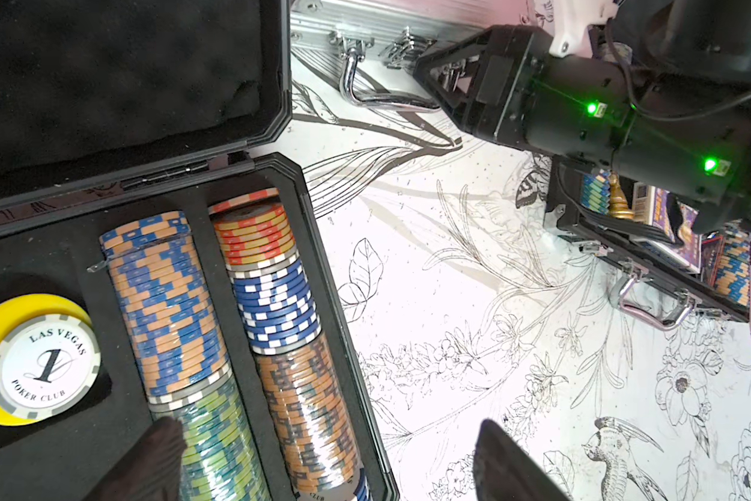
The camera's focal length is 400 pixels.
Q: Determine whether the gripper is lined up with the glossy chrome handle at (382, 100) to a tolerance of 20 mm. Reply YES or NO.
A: NO
